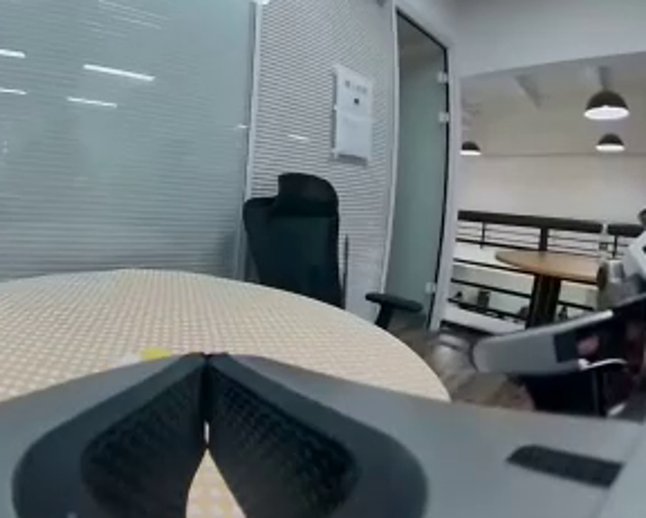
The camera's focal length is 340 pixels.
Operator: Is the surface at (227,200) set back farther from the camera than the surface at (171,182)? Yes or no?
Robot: yes
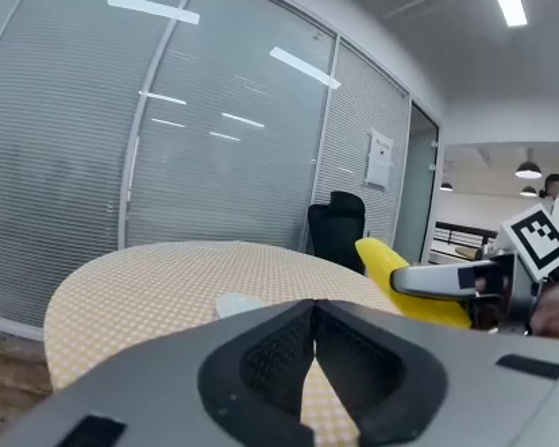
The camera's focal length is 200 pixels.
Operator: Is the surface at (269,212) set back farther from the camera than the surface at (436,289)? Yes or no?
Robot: yes
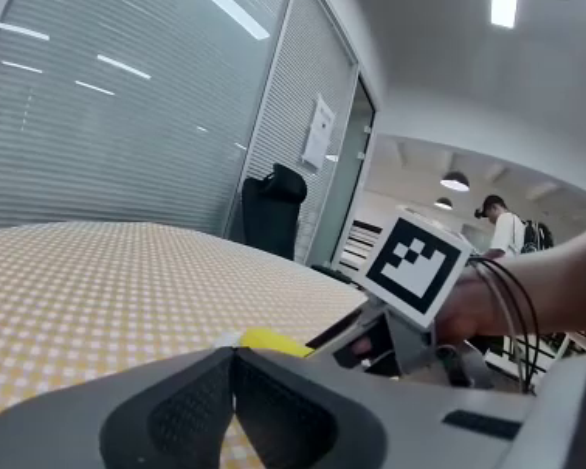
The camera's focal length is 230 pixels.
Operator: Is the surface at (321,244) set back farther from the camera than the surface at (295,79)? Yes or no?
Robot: yes
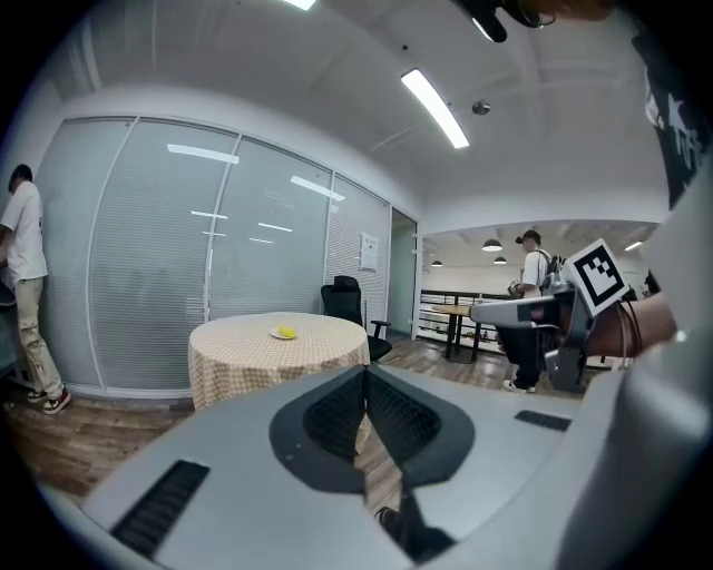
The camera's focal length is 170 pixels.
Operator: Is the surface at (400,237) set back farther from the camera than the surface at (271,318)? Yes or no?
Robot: yes
